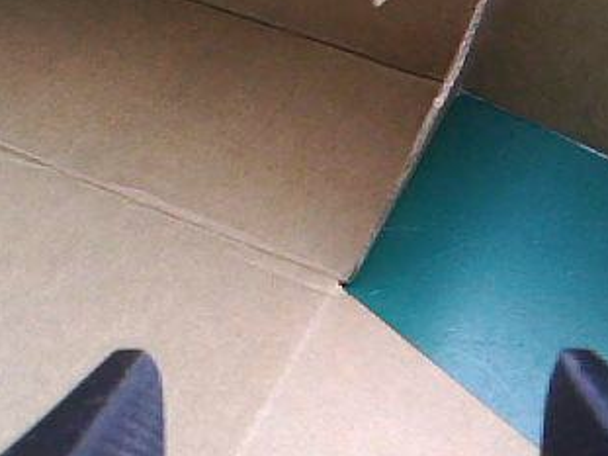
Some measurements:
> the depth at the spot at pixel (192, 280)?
312 millimeters
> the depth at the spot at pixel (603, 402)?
102 millimeters
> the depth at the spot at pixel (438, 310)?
304 millimeters
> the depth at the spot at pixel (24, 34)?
382 millimeters
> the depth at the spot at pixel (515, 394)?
287 millimeters
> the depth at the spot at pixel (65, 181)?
337 millimeters
